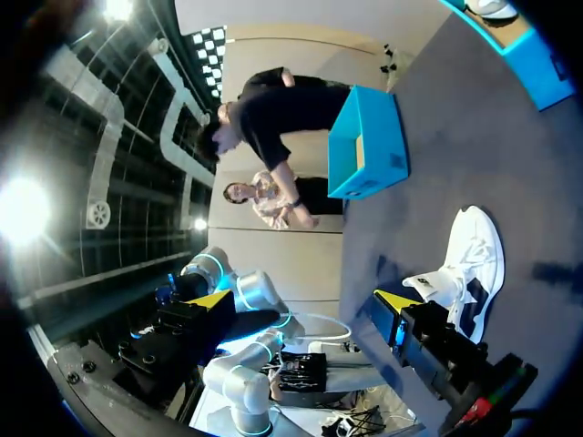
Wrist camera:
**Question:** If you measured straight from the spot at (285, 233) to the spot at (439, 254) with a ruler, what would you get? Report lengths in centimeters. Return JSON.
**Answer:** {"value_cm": 171.3}

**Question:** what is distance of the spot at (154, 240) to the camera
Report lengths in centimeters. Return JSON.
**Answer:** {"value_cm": 364.4}

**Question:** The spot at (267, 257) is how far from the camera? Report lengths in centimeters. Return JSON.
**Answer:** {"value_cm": 194.7}

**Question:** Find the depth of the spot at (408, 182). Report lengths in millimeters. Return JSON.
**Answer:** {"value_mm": 463}

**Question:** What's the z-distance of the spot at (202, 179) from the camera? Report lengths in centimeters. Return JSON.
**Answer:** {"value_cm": 513.8}

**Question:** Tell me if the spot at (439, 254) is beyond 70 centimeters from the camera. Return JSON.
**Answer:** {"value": false}

